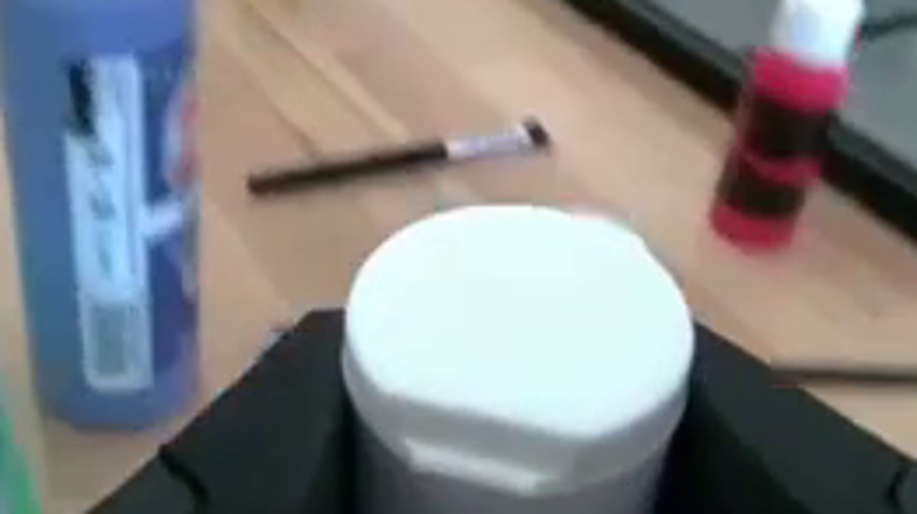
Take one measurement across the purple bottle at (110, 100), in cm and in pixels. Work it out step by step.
Real span ~ 4.6 cm
Edge pixels: (2, 102), (195, 99)
Span in pixels = sqrt((195 - 2)**2 + (102 - 99)**2) = 193 px
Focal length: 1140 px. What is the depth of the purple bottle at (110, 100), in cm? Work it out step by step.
Distance from the camera = focal length * real span / span in pixels = 1140 * 4.6 / 193 = 27.2 cm
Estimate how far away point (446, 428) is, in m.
0.083
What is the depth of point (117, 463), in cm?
31.4
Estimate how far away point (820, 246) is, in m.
0.437
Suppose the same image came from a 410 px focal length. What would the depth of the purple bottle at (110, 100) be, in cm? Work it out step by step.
Distance from the camera = focal length * real span / span in pixels = 410 * 4.6 / 193 = 9.8 cm
